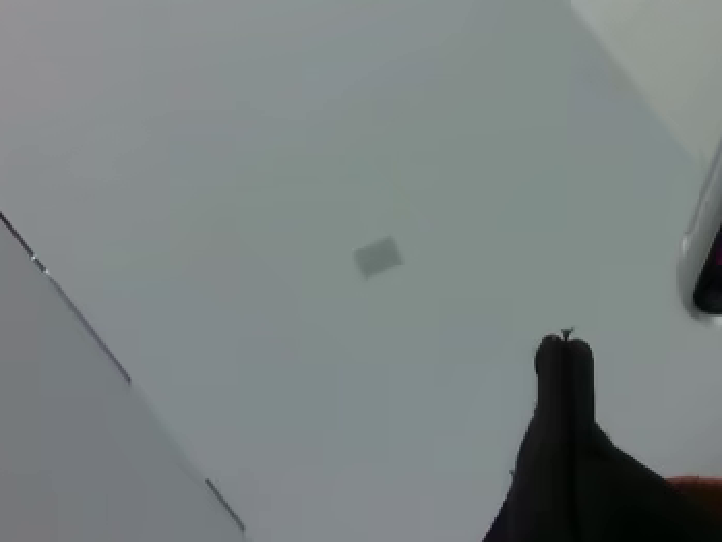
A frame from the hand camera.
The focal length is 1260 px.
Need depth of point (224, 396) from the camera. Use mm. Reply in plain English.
The distance from the camera to point (224, 396) is 877 mm.
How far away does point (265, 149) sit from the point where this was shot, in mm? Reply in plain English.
Seen from the camera, point (265, 149) lies at a depth of 851 mm.
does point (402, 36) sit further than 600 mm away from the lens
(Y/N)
Y
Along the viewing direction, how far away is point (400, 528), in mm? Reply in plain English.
Relative to the camera, point (400, 528) sits at a depth of 877 mm.
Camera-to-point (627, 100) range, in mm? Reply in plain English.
Looking through the camera, point (627, 100) is about 825 mm away.
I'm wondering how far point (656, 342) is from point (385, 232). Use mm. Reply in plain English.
Going straight from point (385, 232) to point (656, 342) covers 191 mm.
